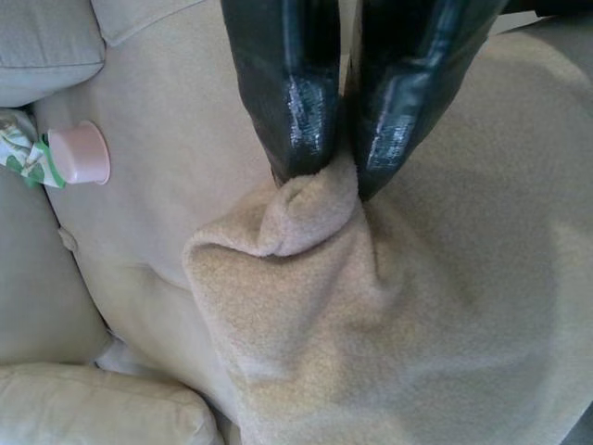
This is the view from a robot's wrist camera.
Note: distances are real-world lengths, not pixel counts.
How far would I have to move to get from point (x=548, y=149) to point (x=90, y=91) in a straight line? They're about 44.5 centimetres apart.
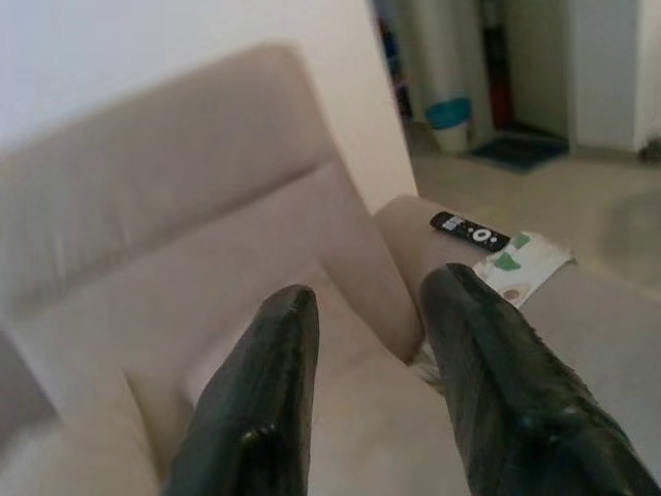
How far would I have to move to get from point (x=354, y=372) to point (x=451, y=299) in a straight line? They're about 47.8 centimetres apart.
